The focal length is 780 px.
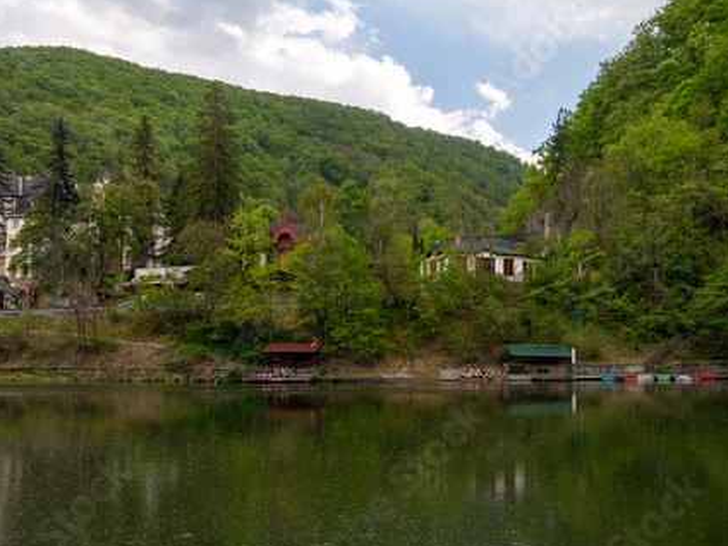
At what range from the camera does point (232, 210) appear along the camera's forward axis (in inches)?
2630

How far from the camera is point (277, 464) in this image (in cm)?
2017

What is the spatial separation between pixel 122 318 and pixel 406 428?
39972 millimetres

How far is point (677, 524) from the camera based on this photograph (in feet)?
41.6

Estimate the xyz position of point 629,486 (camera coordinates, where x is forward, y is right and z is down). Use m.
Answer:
(15.97, 5.68, 4.56)

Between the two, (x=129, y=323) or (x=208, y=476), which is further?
(x=129, y=323)

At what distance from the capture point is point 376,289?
2249 inches

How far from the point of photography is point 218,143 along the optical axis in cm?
6573

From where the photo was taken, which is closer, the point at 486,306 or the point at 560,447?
the point at 560,447

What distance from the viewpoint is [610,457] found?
1969cm

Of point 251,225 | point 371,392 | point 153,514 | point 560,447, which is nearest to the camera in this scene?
point 153,514

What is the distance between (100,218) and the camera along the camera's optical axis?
64.5m

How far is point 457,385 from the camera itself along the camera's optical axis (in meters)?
49.9

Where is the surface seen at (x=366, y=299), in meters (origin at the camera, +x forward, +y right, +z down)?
(56.75, 0.49, 1.94)

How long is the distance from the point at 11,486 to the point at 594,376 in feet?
134

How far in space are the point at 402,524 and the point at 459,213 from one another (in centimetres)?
5885

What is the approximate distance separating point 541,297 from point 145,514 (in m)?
46.2

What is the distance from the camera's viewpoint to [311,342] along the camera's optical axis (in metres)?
57.5

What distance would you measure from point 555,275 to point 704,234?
12.0m

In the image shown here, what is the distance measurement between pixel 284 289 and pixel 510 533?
48904 mm

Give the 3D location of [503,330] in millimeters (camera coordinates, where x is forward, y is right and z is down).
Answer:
(55858, 10389, 4202)

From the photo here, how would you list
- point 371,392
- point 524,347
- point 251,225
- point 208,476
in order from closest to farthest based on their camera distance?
point 208,476
point 371,392
point 524,347
point 251,225

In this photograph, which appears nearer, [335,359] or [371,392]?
[371,392]
